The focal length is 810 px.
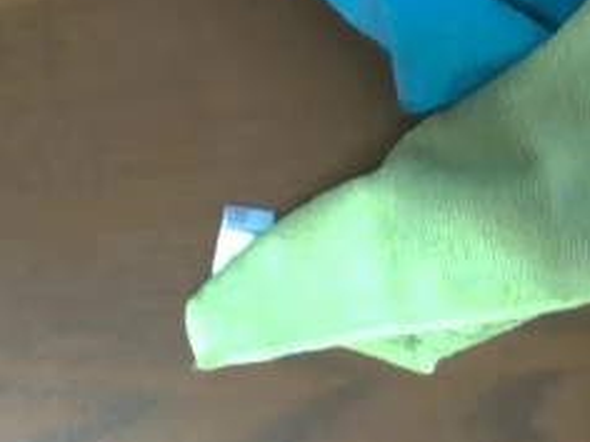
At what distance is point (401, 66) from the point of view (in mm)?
300

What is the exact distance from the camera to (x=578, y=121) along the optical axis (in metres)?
0.291

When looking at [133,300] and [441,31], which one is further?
[133,300]

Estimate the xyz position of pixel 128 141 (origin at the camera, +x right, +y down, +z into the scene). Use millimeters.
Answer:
(-72, -35, 344)

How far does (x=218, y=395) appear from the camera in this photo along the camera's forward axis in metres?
0.327

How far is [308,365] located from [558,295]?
9.7cm

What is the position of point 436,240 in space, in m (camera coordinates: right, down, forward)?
(0.050, 0.007, 0.303)

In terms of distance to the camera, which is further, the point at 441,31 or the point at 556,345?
the point at 556,345

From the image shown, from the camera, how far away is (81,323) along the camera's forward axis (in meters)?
0.329

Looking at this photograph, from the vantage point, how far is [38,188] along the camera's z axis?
13.32 inches

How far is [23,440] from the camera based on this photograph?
321 mm

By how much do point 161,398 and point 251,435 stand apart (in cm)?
3.8

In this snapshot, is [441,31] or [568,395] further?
[568,395]

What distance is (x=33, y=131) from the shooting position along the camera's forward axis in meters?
0.343

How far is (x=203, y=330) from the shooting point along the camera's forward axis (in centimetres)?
32.2

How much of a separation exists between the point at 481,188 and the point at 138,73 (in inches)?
6.05

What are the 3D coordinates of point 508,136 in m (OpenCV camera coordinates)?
(0.073, -0.030, 0.290)

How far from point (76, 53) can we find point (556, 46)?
0.197 metres

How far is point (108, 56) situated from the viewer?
1.148ft

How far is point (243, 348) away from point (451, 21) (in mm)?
145

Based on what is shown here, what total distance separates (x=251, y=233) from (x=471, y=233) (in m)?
0.088
